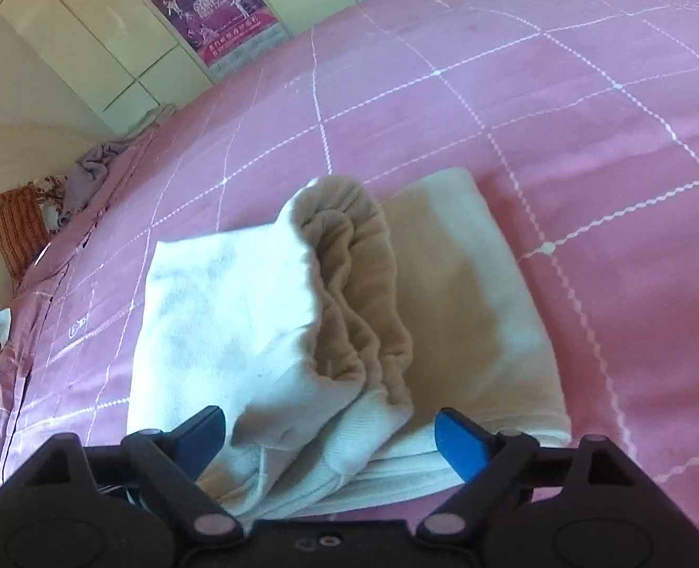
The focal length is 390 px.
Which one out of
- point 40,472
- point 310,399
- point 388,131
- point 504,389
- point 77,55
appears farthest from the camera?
point 77,55

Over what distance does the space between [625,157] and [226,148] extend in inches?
20.35

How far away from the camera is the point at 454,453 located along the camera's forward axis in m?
0.11

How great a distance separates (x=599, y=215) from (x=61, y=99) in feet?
6.70

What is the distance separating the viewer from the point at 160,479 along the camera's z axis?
0.07 metres

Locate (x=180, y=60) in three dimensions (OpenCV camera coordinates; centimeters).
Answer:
(-74.0, -103.8, 144.8)

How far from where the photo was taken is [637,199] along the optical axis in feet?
0.64

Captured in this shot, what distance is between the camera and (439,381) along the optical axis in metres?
0.17

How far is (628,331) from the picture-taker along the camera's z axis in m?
0.16

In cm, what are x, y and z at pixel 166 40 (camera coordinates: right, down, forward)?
(-78.8, -111.6, 136.3)

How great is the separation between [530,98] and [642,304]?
0.23 metres

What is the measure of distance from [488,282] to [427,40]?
429mm

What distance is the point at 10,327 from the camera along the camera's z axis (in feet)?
2.04

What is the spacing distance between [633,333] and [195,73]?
1880 mm

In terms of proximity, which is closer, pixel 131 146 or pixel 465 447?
pixel 465 447

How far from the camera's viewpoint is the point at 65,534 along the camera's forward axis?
4.0cm

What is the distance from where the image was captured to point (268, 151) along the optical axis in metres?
0.47

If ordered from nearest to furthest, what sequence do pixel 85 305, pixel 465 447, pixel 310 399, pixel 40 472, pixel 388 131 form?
pixel 40 472, pixel 465 447, pixel 310 399, pixel 388 131, pixel 85 305

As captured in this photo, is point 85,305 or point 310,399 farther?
point 85,305

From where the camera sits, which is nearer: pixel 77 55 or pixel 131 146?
pixel 131 146

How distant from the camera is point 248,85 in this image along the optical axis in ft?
2.79

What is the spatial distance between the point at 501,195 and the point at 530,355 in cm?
13.0

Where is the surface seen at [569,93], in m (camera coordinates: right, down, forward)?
(0.199, -0.177, 0.284)
